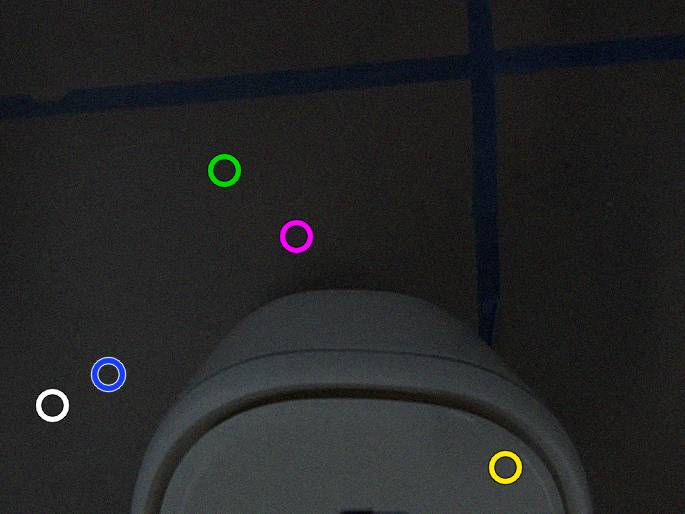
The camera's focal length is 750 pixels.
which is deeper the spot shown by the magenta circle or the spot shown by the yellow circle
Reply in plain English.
The spot shown by the magenta circle is further away.
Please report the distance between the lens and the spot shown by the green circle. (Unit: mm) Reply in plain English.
Maybe 318mm.
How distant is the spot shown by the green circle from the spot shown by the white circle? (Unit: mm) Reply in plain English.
Somewhere around 134mm.
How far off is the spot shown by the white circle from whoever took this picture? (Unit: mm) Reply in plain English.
Roughly 336mm from the viewpoint.
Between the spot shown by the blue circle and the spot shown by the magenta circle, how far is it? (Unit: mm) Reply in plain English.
Roughly 106mm.
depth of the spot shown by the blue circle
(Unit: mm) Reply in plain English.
333mm.
